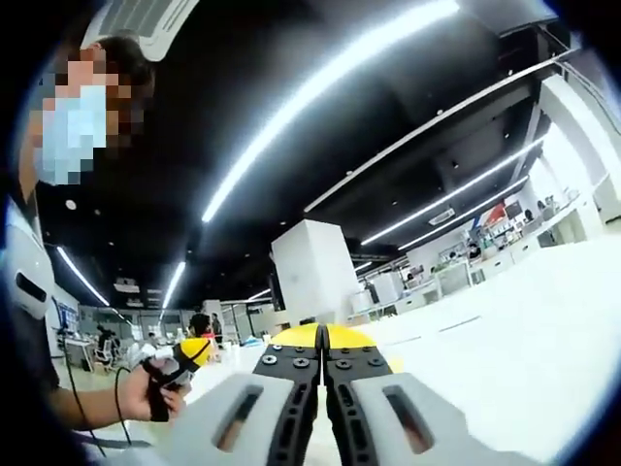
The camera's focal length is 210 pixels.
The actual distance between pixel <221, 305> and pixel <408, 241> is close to 543.9 cm.
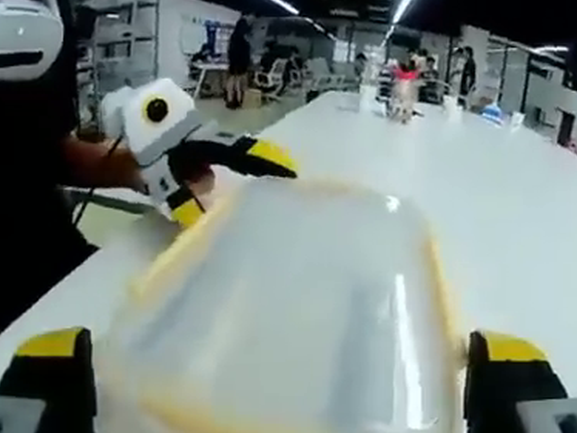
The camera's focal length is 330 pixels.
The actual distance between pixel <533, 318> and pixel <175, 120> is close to 37.6 cm.
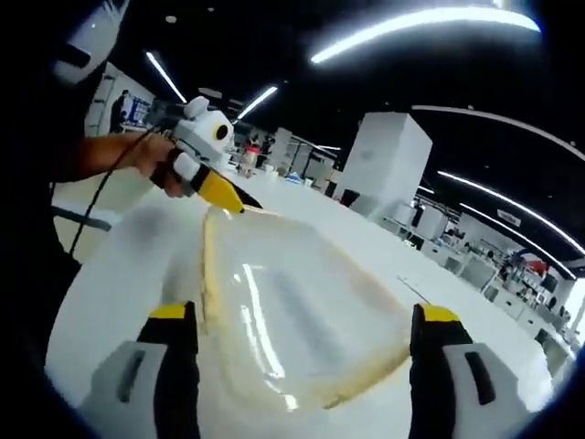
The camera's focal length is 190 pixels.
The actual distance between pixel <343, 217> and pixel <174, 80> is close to 598.2 cm.
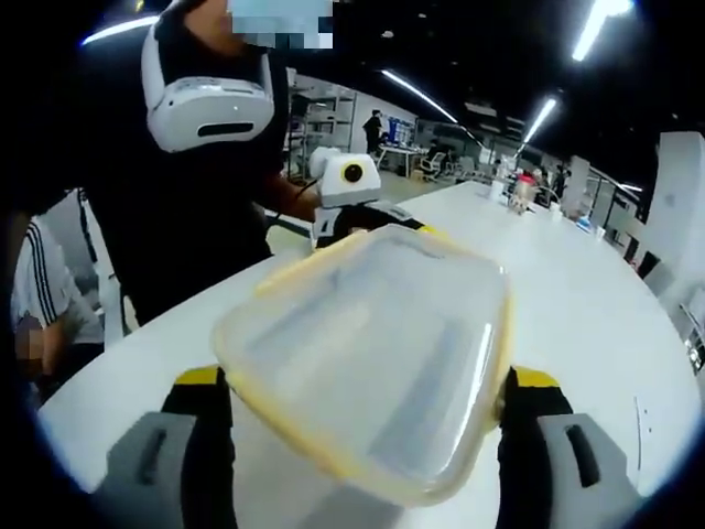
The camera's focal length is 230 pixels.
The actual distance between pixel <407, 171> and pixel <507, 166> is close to 457.8 cm.
